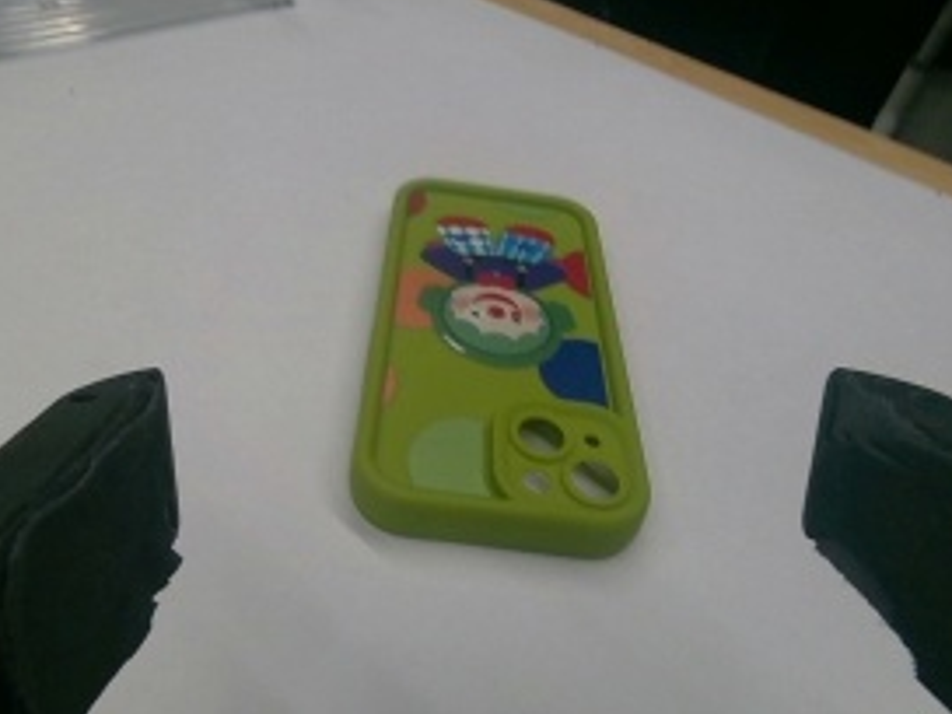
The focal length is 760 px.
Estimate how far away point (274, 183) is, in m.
0.29
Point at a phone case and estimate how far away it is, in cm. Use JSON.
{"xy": [498, 463], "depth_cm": 19.0}
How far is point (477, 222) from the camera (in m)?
0.27
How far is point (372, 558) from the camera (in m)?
0.18
